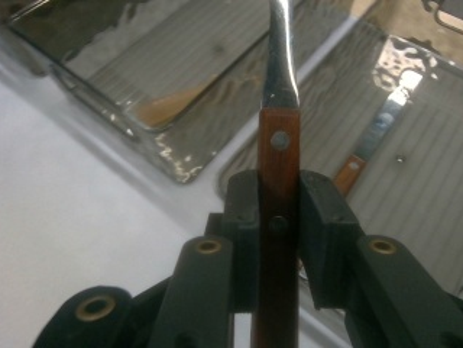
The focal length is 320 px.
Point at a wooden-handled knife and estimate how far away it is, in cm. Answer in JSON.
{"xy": [372, 144], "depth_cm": 25.8}
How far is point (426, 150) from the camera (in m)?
0.26
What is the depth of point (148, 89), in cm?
28.4
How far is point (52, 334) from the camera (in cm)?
5.1
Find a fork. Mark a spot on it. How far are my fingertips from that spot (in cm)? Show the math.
Where the fingertips would meet: at (274, 192), depth ≈ 11.2 cm
Fork: at (277, 155), depth ≈ 8.4 cm
Forward = object depth − fingertip depth = 8.4 − 11.2 = -2.8 cm
Right of the fingertips ≈ -0.2 cm
Down from the fingertips ≈ -1.1 cm
Straight-line distance = √(forward² + right² + down²) = √((-2.8)² + (-0.2)² + (-1.1)²) = 3.0 cm
